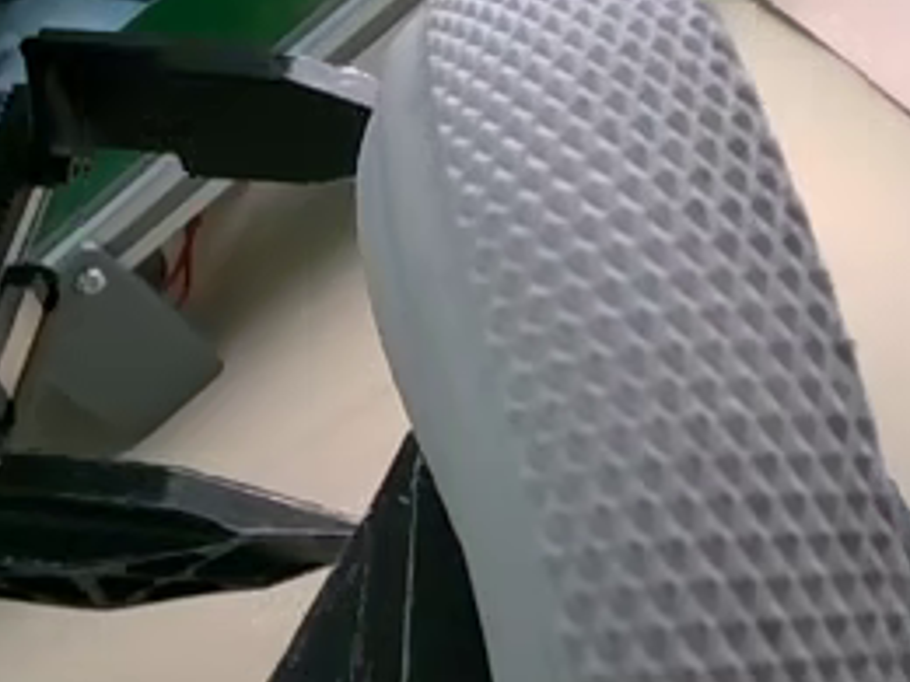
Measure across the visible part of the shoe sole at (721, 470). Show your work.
Physical span: about 2.1 cm
Edge pixels: (457, 534), (876, 433)
Apparent span = sqrt((876 - 457)^2 + (534 - 433)^2) = 431 px
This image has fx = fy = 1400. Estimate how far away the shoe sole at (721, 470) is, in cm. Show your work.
Distance = focal length * physical span / apparent span = 1400 * 2.1 / 431 = 6.8 cm
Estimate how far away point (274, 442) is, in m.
0.395
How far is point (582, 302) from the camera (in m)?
0.066
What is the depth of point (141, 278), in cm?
42.4
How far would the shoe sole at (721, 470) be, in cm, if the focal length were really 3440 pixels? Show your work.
Distance = focal length * physical span / apparent span = 3440 * 2.1 / 431 = 16.8 cm
